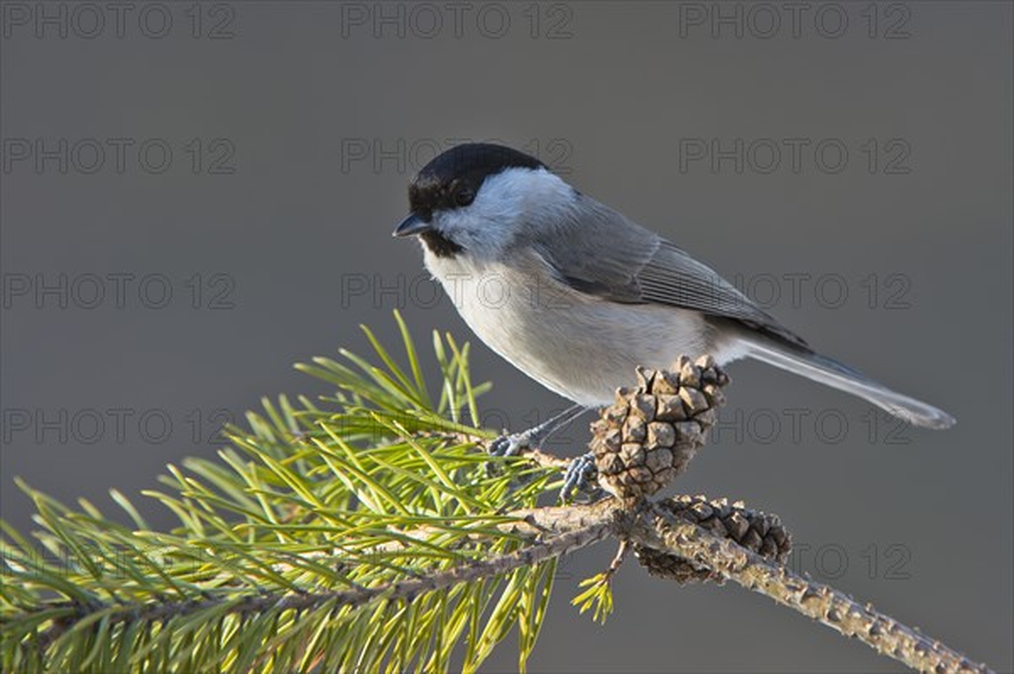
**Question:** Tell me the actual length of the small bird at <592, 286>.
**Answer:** 113 millimetres

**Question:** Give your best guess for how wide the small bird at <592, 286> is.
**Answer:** 52 millimetres

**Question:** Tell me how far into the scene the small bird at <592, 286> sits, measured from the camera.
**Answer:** 316 millimetres

